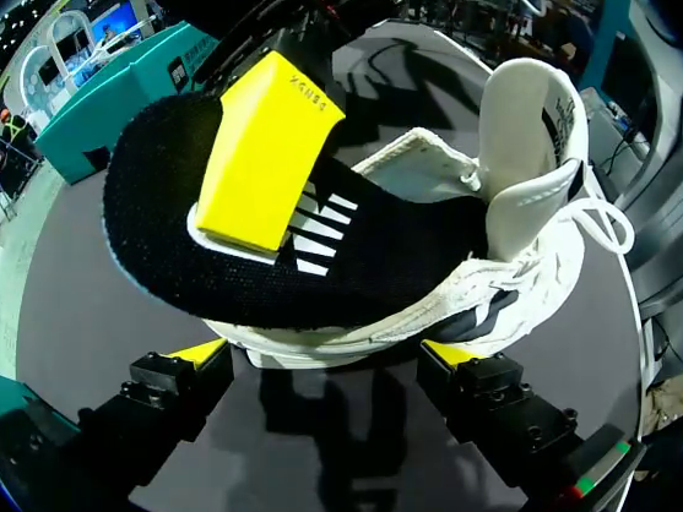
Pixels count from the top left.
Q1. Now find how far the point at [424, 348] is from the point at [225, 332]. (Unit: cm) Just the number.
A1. 8.7

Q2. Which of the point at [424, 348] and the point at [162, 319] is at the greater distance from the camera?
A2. point at [162, 319]

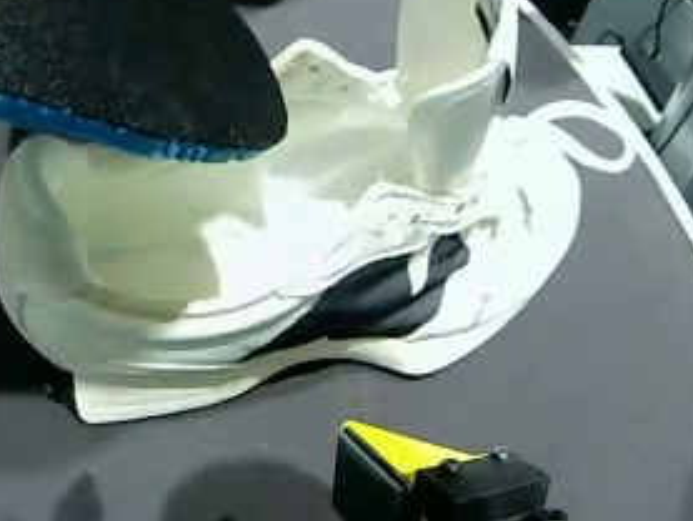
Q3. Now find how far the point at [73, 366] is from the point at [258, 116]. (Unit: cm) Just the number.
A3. 11.5

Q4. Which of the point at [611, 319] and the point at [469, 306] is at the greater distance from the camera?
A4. point at [611, 319]

